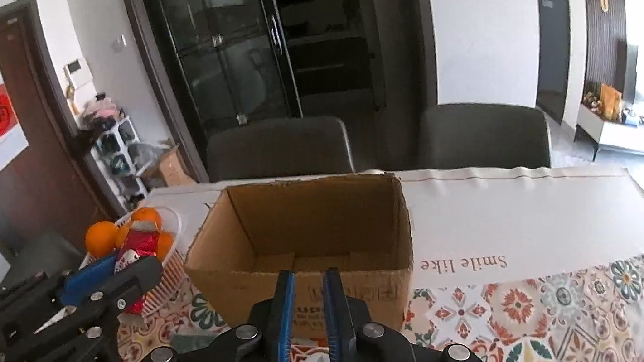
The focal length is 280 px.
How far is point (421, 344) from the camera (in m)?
0.297
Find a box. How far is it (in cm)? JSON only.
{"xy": [303, 242], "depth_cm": 42.1}
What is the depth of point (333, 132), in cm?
59.7
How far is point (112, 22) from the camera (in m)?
1.133
